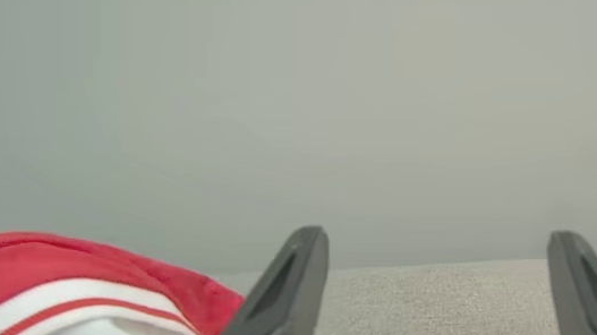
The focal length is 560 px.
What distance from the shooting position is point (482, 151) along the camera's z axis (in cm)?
56.3

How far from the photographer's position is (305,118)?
24.18 inches

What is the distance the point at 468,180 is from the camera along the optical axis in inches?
22.86

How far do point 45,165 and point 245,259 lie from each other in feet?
0.88

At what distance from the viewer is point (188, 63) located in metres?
0.63

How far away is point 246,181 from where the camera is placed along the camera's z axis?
672mm

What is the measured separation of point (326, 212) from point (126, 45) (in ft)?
0.92

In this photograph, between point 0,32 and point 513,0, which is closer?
point 513,0

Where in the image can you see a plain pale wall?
(419, 14)

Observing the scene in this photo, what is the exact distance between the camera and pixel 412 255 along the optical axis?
0.64 meters

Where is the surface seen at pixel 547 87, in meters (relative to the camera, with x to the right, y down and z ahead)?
(0.243, -0.080, 0.515)

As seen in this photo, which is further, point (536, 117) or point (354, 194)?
point (354, 194)

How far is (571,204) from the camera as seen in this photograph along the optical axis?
0.55m

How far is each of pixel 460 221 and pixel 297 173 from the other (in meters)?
0.19

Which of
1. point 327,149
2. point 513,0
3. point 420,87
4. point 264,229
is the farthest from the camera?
point 264,229

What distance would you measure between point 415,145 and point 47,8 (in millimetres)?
419

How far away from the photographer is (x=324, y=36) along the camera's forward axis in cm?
57.0

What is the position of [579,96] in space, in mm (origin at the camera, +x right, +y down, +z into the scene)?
(274, -71, 509)
